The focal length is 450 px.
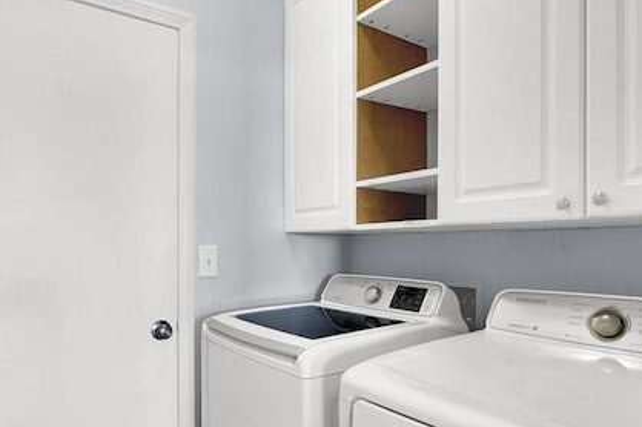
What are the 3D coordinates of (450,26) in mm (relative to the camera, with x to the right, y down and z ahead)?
(378, -546, 1392)

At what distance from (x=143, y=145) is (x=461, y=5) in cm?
116

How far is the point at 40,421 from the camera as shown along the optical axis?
140cm

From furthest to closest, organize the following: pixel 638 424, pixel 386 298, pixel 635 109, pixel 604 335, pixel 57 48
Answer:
pixel 386 298, pixel 57 48, pixel 604 335, pixel 635 109, pixel 638 424

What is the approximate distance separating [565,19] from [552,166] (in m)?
0.35

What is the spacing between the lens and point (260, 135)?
1.97 metres

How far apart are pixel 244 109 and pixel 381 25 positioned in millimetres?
636

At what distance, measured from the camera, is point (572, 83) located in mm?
1123

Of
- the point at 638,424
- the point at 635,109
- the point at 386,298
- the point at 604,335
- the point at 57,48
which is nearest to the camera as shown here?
the point at 638,424

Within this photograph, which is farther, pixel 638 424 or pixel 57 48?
pixel 57 48

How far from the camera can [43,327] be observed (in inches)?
56.0

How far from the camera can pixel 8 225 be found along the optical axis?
1.38m

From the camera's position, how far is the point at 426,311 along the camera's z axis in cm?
164

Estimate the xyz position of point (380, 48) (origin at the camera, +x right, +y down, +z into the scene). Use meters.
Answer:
(0.22, -0.64, 1.82)

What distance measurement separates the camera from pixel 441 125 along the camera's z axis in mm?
1407

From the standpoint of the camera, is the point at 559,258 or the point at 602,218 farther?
the point at 559,258

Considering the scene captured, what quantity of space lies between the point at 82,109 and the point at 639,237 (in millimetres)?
1801

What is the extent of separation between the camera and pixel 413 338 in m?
1.48

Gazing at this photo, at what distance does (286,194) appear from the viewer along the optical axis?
2.02m

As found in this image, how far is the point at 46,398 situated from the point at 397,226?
1.31 metres

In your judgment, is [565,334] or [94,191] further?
[94,191]

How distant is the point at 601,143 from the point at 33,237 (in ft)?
5.35

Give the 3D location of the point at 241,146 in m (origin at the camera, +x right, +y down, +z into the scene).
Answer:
(-0.34, -0.28, 1.91)
